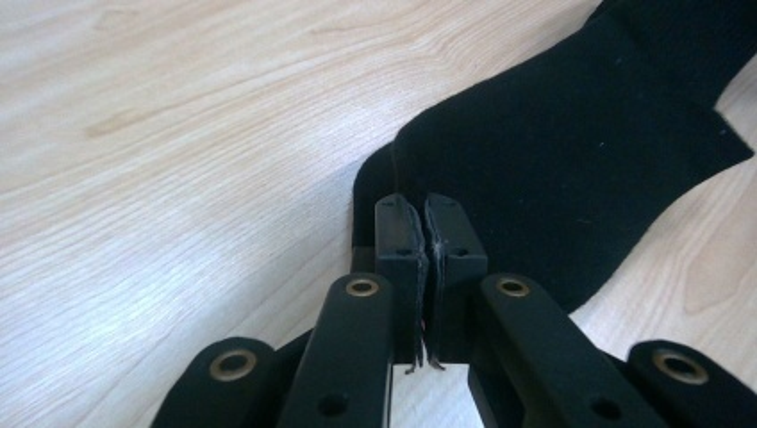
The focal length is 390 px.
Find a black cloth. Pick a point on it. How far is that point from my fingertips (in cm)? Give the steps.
Where the fingertips would meet: pixel (413, 236), depth ≈ 11.2 cm
Black cloth: pixel (572, 145), depth ≈ 17.9 cm
Forward = object depth − fingertip depth = 17.9 − 11.2 = 6.7 cm
Right of the fingertips ≈ 8.0 cm
Down from the fingertips ≈ -3.8 cm
Straight-line distance = √(forward² + right² + down²) = √(6.7² + 8.0² + (-3.8)²) = 11.1 cm
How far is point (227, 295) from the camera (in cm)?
14.4
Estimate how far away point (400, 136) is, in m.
0.179
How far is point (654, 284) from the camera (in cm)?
17.6
